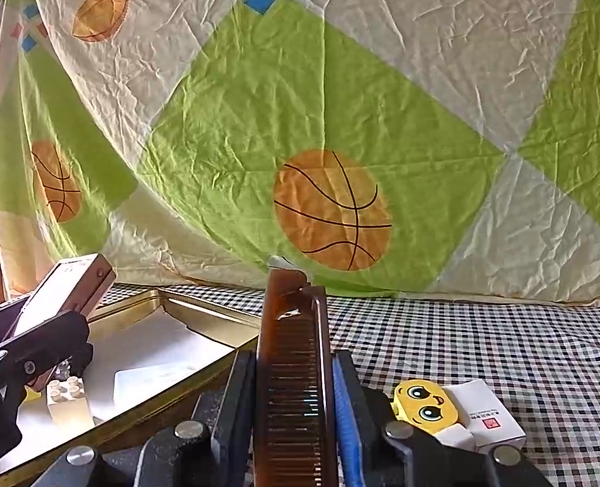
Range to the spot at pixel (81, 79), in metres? 0.503
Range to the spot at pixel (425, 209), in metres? 0.440
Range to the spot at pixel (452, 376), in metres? 0.303
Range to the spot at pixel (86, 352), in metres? 0.311
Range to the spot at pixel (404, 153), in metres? 0.432
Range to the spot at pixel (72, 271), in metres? 0.154
